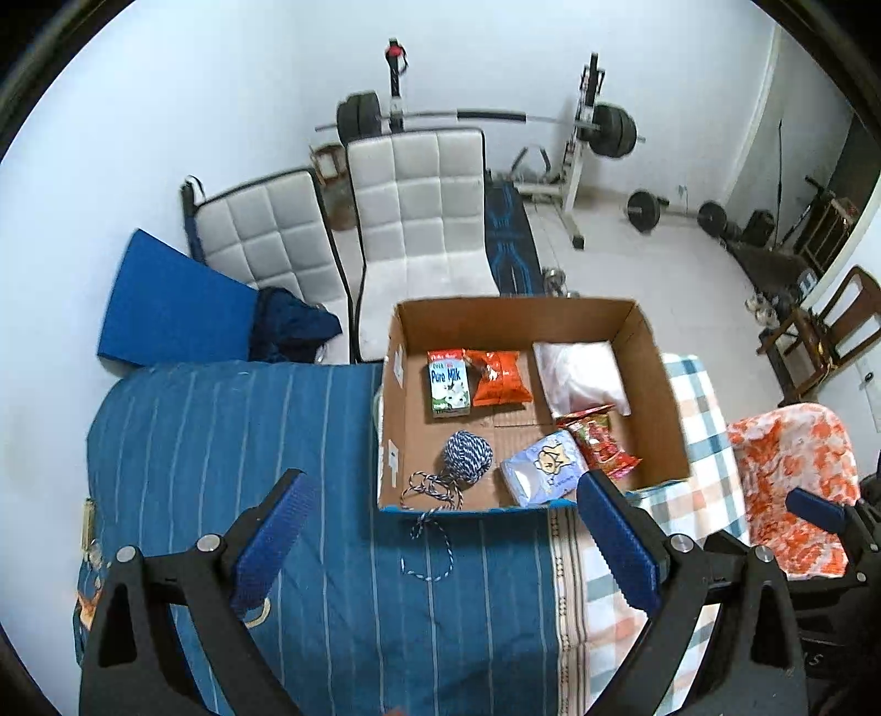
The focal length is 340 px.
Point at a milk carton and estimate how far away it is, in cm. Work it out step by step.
Location: (449, 389)
Edges: (446, 351), (452, 416)
Size in the image = sqrt((452 - 446)^2 + (416 - 351)^2) = 65 px
True size ≈ 8.9 cm
Depth = focal length * true size / size in the image = 340 * 8.9 / 65 = 46.6 cm
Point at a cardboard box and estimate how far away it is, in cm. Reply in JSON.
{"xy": [656, 386], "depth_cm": 37.2}
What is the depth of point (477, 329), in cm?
46.0
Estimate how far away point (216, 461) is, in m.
0.410
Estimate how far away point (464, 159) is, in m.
0.821
